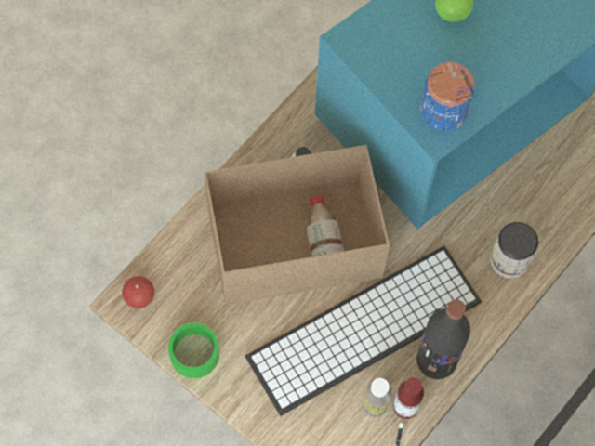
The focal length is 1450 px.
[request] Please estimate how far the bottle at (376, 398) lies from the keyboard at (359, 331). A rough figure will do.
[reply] About 0.2 metres
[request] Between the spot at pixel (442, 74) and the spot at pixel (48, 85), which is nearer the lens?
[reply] The spot at pixel (442, 74)
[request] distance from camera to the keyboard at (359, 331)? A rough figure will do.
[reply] About 2.7 metres
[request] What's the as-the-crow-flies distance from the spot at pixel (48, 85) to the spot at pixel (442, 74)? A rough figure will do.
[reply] About 1.6 metres
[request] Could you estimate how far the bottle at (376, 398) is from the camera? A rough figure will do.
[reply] About 2.5 metres
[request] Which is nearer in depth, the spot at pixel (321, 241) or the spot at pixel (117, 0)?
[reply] The spot at pixel (321, 241)
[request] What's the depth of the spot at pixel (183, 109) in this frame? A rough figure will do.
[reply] About 3.7 metres
